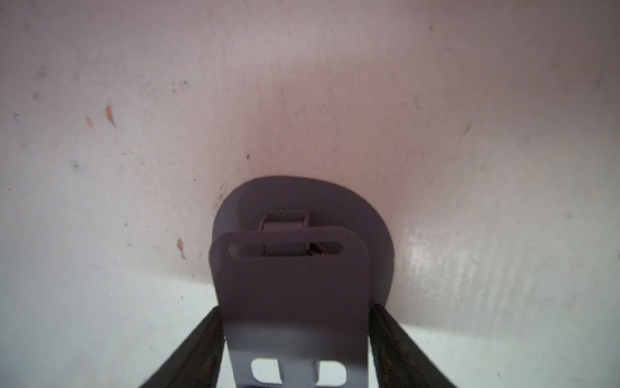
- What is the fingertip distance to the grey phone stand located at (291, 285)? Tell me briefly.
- The grey phone stand located at (291, 285) lies roughly 0.9 inches from the fingertips.
